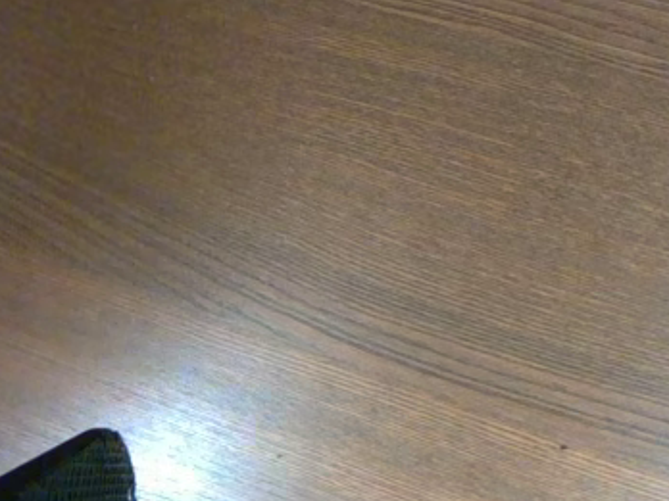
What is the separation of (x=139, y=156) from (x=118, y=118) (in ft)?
0.076

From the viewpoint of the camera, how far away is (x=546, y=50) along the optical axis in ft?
0.880

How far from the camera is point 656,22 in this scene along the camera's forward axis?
0.250m

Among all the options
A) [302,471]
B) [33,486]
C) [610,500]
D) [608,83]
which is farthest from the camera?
[302,471]

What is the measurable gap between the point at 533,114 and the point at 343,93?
9.2cm

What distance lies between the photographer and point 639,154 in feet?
0.853

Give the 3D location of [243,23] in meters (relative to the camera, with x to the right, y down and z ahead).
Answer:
(-0.043, -0.112, 0.318)

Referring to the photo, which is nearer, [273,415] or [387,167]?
[387,167]

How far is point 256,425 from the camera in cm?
34.7

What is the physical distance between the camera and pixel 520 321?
0.290 metres

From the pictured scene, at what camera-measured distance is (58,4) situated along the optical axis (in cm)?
35.3

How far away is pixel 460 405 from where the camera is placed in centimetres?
30.6

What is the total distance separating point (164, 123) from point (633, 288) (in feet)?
0.815

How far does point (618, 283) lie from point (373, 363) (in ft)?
0.416

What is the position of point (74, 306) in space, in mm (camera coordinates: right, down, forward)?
(-142, 31, 376)

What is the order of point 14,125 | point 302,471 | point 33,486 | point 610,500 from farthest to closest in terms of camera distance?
point 14,125, point 302,471, point 610,500, point 33,486

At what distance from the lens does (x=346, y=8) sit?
0.298 m

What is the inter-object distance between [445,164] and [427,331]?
0.082 m

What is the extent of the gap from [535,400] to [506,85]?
0.151m

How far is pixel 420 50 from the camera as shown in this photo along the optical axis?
28.9cm

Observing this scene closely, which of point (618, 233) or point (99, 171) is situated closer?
point (618, 233)

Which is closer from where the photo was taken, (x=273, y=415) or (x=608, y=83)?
(x=608, y=83)

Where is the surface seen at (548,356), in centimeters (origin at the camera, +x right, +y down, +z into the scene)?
(10.3, 5.1, 28.7)
